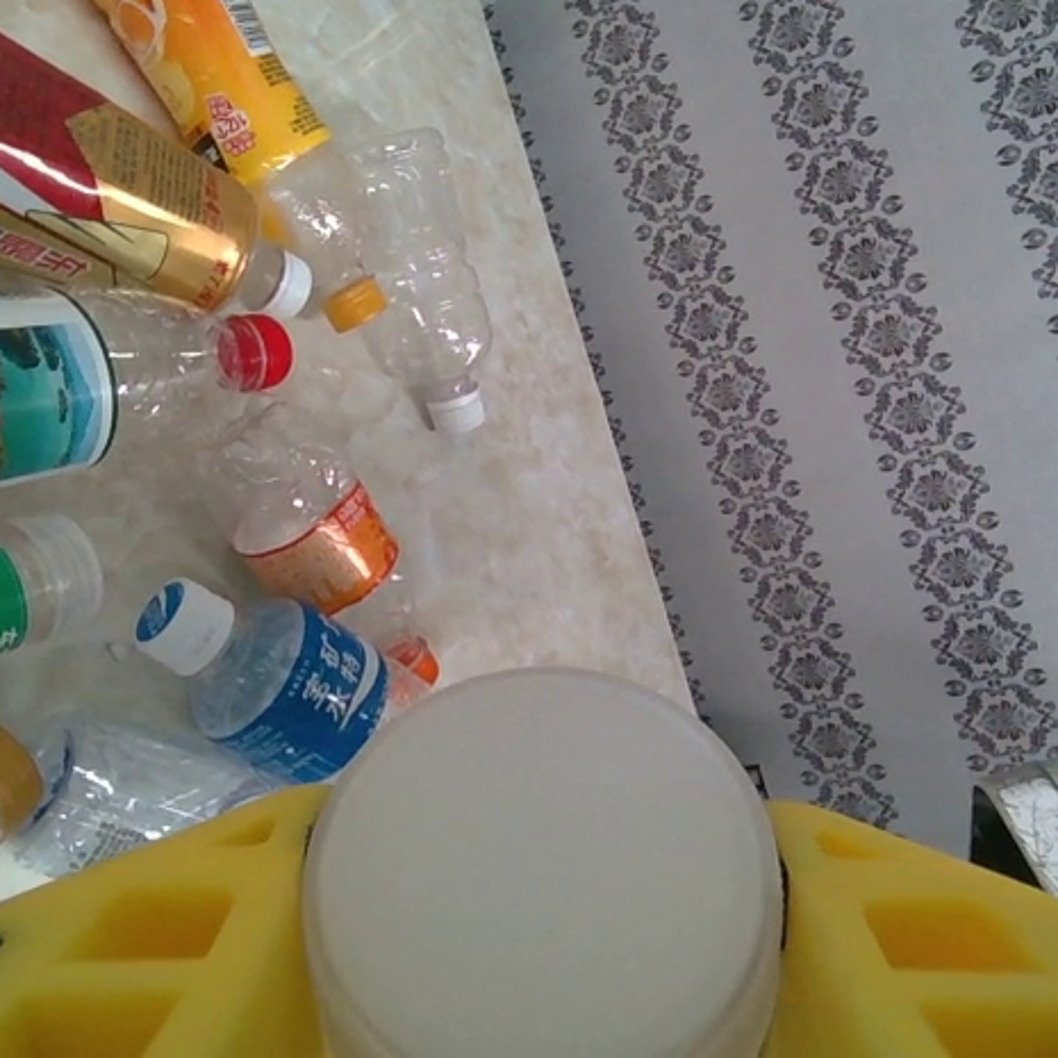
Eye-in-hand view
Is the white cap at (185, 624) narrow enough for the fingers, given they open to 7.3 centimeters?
Yes
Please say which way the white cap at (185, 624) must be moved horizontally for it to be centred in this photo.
right
